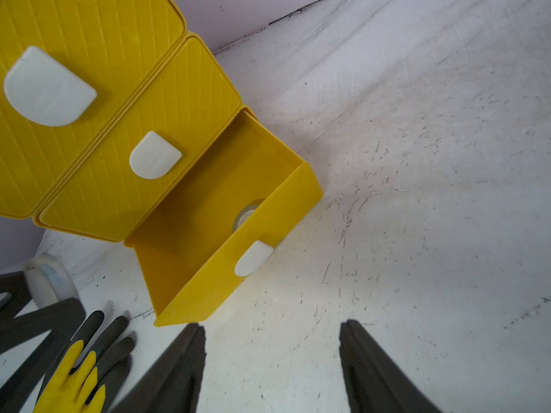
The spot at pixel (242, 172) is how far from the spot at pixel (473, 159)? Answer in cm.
My estimate is 23.1 centimeters.

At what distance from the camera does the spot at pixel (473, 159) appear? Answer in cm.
I'd say 20.0 centimeters.

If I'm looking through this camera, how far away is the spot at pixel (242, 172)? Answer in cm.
Approximately 29.5 centimeters.

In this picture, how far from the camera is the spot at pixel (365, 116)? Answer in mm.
257 millimeters, roughly.

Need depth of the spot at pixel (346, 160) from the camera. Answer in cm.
The spot at pixel (346, 160) sits about 24.9 centimeters away.

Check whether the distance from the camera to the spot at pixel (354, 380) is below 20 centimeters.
Yes

